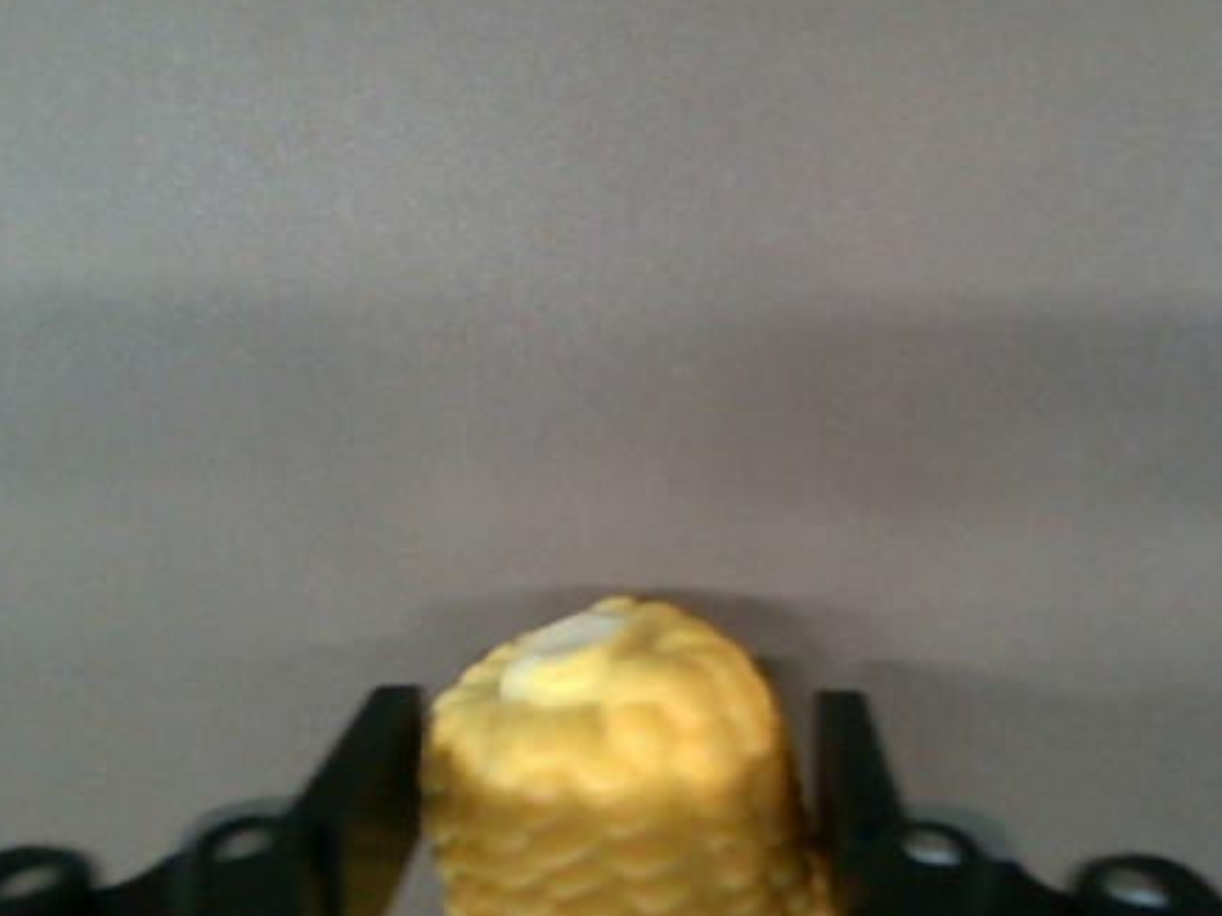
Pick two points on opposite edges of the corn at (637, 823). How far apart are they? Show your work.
Real size ≈ 4.7 cm
Edges: (442, 878), (796, 779)
Apparent size = √((796 - 442)² + (878 - 779)²) = 368 px
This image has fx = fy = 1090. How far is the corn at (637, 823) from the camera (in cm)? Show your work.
Distance = focal length · real size / apparent size = 1090 · 4.7 / 368 = 13.9 cm
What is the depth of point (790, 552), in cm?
16.3
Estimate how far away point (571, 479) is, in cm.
16.5
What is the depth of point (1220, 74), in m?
0.154
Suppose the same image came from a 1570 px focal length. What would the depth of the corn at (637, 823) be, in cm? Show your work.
Distance = focal length · real size / apparent size = 1570 · 4.7 / 368 = 20.1 cm
